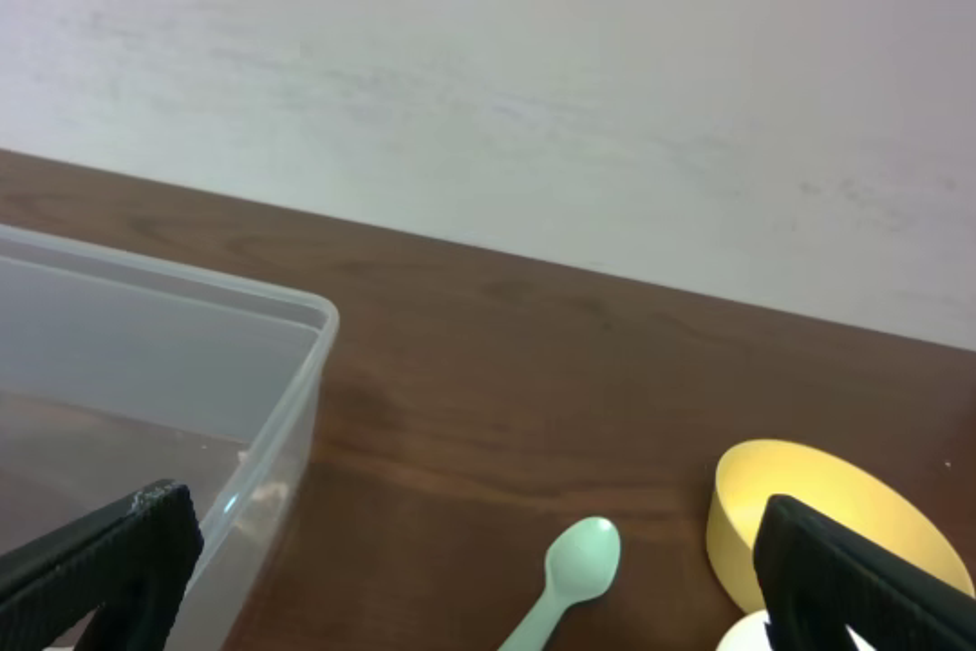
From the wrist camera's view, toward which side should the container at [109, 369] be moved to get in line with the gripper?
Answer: Right.
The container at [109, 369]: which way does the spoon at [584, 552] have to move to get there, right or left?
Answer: Left.
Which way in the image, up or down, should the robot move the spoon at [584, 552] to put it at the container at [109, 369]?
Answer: Up.
